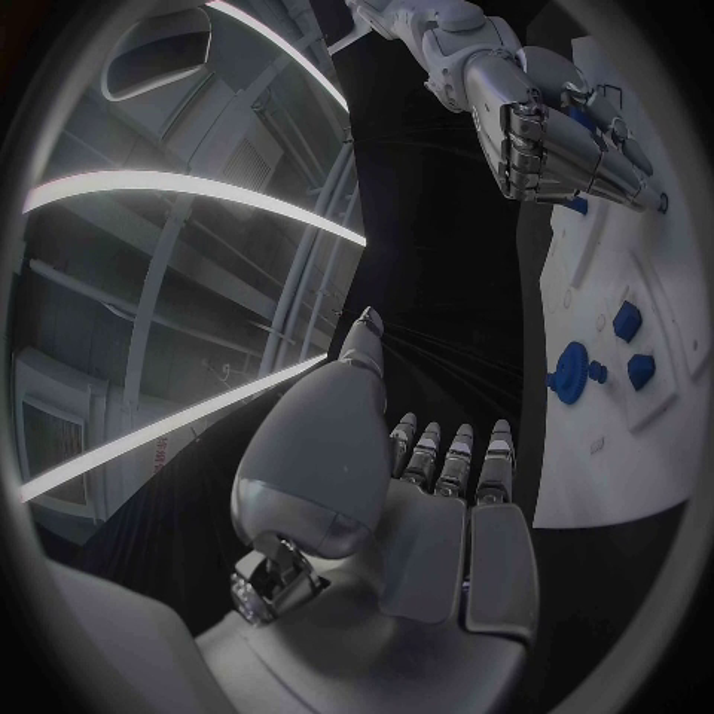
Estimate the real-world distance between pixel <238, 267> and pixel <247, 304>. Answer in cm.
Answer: That's roughly 36.3 centimeters.
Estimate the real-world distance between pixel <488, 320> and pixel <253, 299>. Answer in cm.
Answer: That's roughly 229.1 centimeters.
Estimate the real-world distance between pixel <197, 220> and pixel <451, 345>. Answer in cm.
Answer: That's roughly 249.6 centimeters.
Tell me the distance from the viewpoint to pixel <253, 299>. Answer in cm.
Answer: It's roughly 212.9 centimeters from the lens.
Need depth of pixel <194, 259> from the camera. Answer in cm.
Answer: About 155.1 centimeters from the camera.
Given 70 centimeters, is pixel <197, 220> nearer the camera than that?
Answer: No
